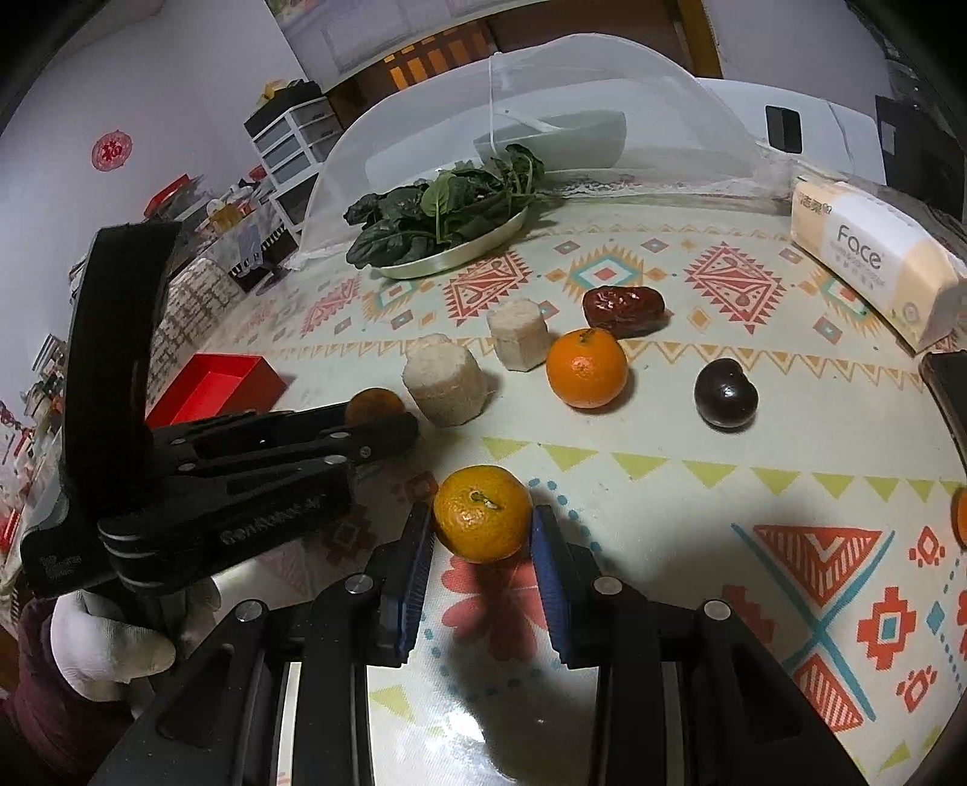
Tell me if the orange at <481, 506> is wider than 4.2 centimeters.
no
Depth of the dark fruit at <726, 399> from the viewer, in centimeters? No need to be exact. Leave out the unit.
12
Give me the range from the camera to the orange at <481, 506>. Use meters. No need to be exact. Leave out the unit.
0.11
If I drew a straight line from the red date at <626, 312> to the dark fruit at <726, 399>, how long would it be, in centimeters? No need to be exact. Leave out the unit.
7
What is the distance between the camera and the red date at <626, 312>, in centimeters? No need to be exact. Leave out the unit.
17
